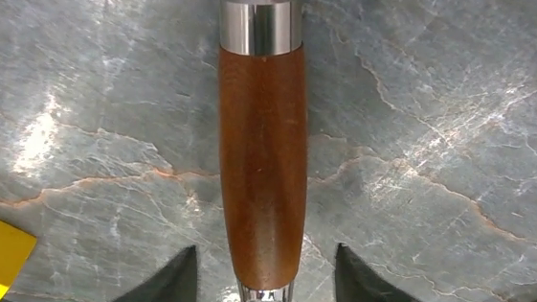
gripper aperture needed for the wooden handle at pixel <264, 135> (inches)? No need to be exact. about 1in
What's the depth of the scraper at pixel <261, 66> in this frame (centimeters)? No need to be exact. about 9cm
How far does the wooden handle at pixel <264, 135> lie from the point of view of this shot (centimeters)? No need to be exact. about 10cm
